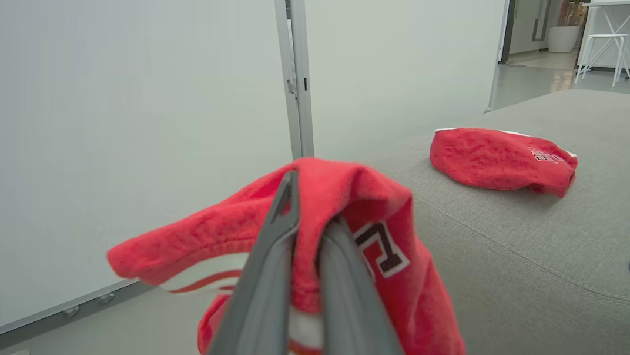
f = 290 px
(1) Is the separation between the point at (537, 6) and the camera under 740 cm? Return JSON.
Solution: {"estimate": true}
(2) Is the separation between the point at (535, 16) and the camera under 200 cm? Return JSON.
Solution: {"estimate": false}
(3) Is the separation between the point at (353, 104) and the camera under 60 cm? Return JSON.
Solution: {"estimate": false}
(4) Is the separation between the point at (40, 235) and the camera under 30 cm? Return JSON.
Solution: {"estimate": false}
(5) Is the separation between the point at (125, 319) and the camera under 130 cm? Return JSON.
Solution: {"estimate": true}
